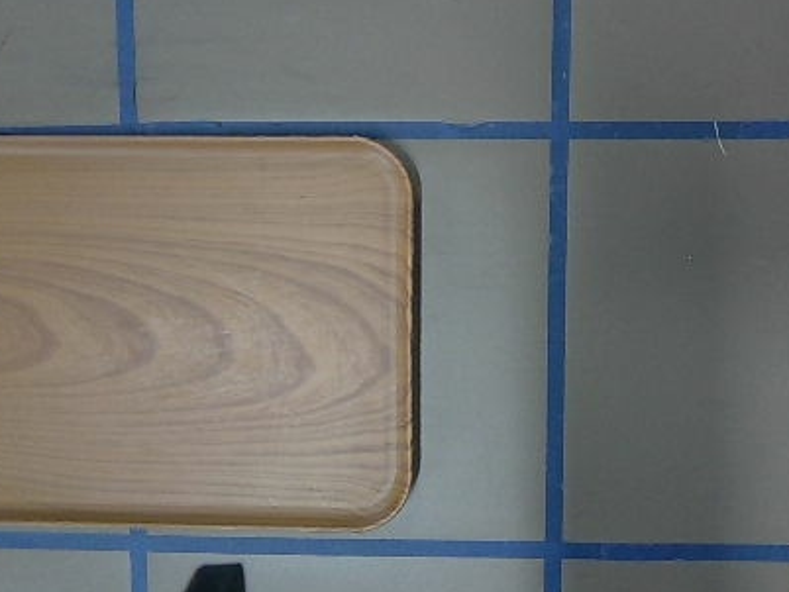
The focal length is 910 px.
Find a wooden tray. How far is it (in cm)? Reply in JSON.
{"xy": [134, 328], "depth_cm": 52.3}
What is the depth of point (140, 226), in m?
0.519
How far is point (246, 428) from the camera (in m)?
0.525
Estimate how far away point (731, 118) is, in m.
0.502
